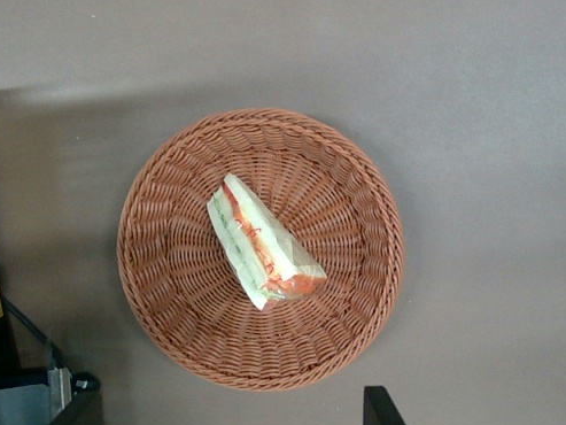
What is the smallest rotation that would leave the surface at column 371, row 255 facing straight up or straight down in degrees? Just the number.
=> 63
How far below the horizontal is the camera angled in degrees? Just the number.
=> 83
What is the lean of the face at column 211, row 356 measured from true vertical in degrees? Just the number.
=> 32
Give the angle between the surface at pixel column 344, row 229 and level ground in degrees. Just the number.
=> 5
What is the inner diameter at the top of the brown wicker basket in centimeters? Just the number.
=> 27
